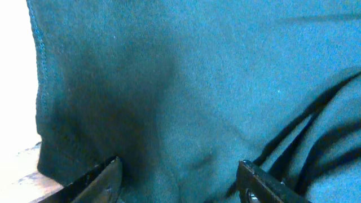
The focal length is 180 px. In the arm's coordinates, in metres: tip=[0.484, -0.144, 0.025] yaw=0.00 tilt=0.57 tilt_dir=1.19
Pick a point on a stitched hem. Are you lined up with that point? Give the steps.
Stitched hem: pixel (40, 72)
Going straight down, the gripper lands at: (173, 158)
Offset right in the image ≈ -0.075 m
Offset up in the image ≈ 0.049 m
Image right, in the arm's axes = (cos(yaw), sin(yaw)) = (cos(0.00), sin(0.00)) = (1.000, 0.000)
Image up, in the arm's axes = (-sin(yaw), cos(yaw)) = (0.000, 1.000)
Move = offset right × image right + offset up × image up = -0.075 × (1.000, 0.000) + 0.049 × (0.000, 1.000) = (-0.075, 0.049) m
Goal = tip + move = (0.484, -0.144) + (-0.075, 0.049) = (0.409, -0.095) m
Distance to move = √((-0.075)² + 0.049²) = 0.090 m
Lined up (within 0.02 m)? 0.090 ≥ 0.02, so no
